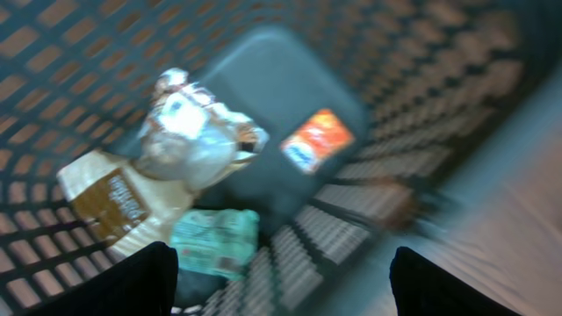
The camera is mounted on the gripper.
In the photo, is the basket near (422, 69) further right or further left than the light teal packet near (213, 238)?
Answer: right
Is a finger opening of 5 cm too small for the light teal packet near (213, 238)? Answer yes or no.
Answer: yes
The light teal packet near (213, 238) won't move. To reach it, does the basket near (422, 69) go up or down in the image?
Answer: down
